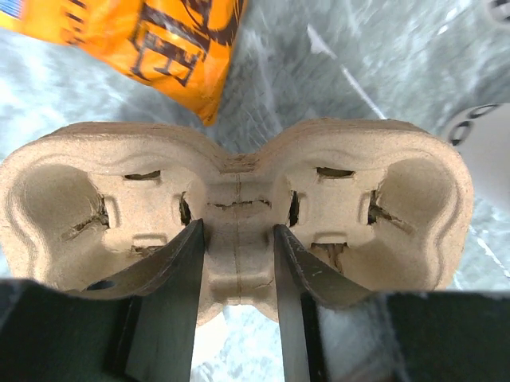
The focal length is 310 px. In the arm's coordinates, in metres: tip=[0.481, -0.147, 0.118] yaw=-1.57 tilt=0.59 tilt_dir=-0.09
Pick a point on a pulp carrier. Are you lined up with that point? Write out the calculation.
Pulp carrier: pixel (238, 178)
Spot straight below the gripper: (241, 230)
Gap right in the image ≈ -0.002 m
Gap up in the image ≈ 0.027 m
Image right, in the arm's axes = (cos(yaw), sin(yaw)) = (cos(-1.57), sin(-1.57)) = (0.001, -1.000)
Image up, in the arm's axes = (-sin(yaw), cos(yaw)) = (1.000, 0.001)
Move = gap right × image right + gap up × image up = -0.002 × (0.001, -1.000) + 0.027 × (1.000, 0.001) = (0.027, 0.002) m
Target = tip + move = (0.481, -0.147) + (0.027, 0.002) = (0.508, -0.145) m
Distance to move = √(0.027² + 0.002²) = 0.027 m
Lined up (within 0.02 m)? 0.027 ≥ 0.02, so no
